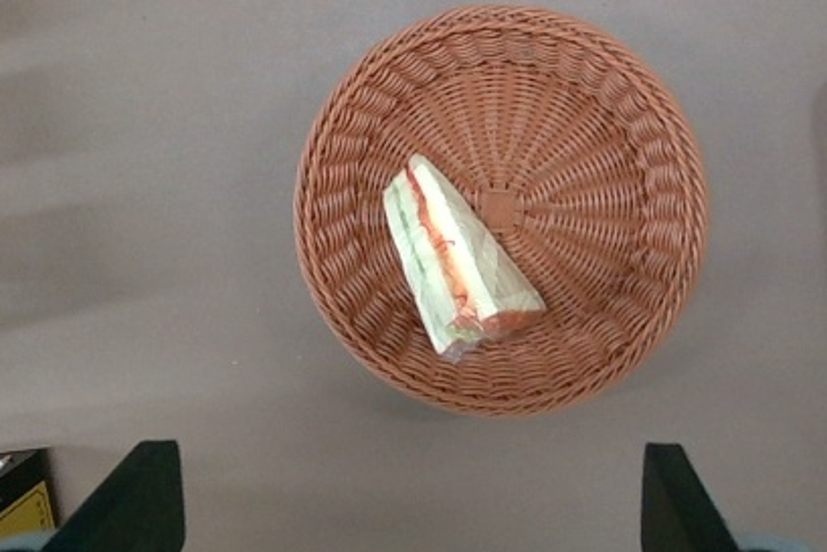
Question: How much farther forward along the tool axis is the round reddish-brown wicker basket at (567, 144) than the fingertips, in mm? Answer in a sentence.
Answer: Only counting the approach direction, the round reddish-brown wicker basket at (567, 144) is forward of the fingertip plane by 431 millimeters.

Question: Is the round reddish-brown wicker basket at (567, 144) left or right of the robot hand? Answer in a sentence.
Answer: With respect to the fingers, the round reddish-brown wicker basket at (567, 144) is located on the right.

